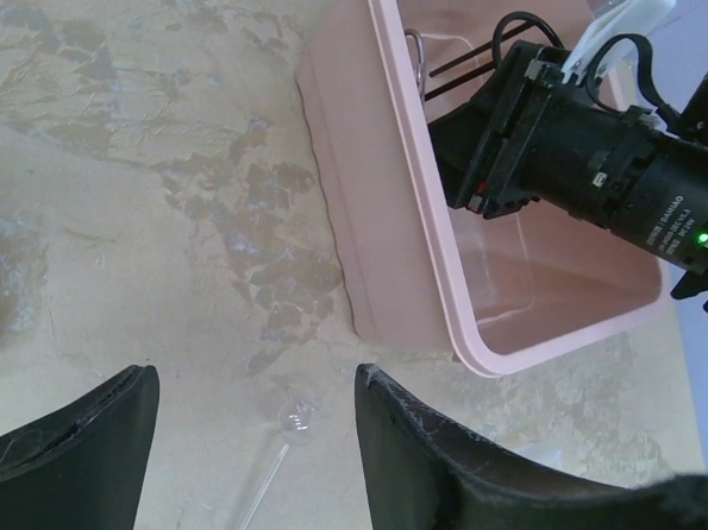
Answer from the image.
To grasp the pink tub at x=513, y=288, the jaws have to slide right.
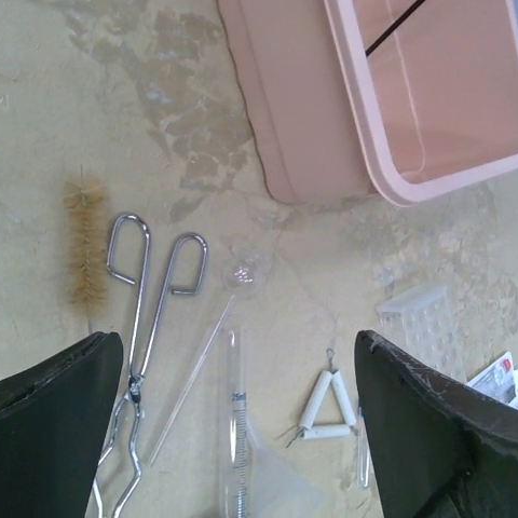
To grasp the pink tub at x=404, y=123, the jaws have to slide right.
